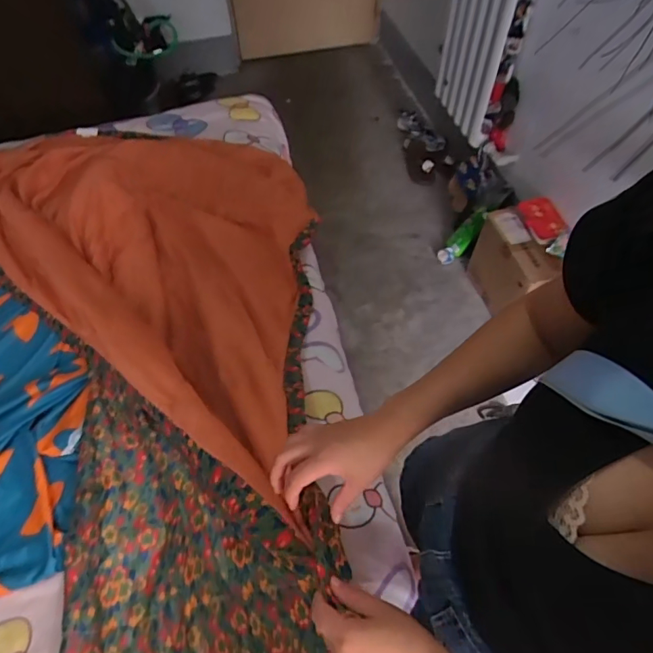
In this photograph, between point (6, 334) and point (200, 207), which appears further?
point (200, 207)

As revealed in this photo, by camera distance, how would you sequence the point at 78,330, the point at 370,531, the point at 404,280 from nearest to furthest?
1. the point at 370,531
2. the point at 78,330
3. the point at 404,280

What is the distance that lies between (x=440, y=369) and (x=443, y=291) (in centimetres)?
142.3

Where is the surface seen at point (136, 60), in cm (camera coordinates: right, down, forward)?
(-95.4, -133.4, 231.4)

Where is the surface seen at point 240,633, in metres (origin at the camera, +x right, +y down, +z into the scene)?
(-0.116, 0.415, 0.625)

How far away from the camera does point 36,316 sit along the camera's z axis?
1074mm

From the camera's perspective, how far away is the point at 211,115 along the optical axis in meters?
1.561

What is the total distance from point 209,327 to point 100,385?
0.819ft

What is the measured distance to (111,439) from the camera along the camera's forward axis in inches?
34.02

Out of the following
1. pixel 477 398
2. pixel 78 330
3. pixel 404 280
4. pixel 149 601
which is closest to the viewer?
pixel 477 398

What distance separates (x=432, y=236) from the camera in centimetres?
205.8

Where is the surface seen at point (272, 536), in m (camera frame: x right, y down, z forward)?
(-0.060, 0.231, 0.509)

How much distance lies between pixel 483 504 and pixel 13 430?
3.007 feet

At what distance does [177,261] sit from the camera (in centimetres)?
112.6

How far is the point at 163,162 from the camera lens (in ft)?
4.253

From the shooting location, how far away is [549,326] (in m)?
0.457

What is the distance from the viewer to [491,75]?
2.023 m

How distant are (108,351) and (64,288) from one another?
0.875ft

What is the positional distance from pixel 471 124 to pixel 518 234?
0.802 metres

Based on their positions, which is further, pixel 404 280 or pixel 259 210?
pixel 404 280

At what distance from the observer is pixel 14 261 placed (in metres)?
1.152

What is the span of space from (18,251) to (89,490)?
687mm

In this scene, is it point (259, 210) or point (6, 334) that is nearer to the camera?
point (6, 334)
